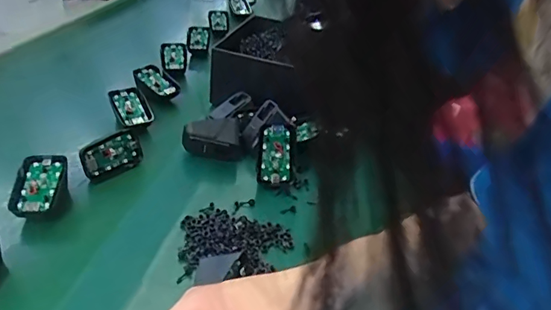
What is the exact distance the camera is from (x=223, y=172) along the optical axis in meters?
0.563

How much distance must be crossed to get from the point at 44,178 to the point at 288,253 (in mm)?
255

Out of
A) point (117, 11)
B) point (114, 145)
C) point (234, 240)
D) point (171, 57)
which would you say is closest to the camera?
point (234, 240)

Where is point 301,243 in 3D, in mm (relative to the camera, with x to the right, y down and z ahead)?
(26, 86, 448)

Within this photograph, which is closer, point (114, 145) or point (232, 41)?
point (114, 145)

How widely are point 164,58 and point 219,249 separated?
44.7cm

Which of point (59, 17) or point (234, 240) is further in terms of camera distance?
point (59, 17)

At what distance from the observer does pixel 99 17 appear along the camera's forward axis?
40.25 inches

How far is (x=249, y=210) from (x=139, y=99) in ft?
0.841

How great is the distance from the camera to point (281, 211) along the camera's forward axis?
48.5 cm

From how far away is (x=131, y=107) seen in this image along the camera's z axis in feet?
2.014

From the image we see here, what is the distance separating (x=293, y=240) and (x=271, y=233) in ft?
0.074

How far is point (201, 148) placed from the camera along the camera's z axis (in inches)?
21.37

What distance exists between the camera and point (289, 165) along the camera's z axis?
519mm

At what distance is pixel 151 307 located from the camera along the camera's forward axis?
0.382 m

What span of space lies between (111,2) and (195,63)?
0.419 meters

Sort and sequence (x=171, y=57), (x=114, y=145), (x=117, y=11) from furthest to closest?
1. (x=117, y=11)
2. (x=171, y=57)
3. (x=114, y=145)

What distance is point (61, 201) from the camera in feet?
1.488

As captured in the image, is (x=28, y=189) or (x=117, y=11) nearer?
(x=28, y=189)

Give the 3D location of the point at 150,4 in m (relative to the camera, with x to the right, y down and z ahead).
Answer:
(-0.332, -0.399, 1.219)

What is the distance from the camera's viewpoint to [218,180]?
558 mm

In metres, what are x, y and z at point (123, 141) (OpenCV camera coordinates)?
(-0.175, -0.016, 0.528)

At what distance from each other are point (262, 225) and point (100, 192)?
18.3cm
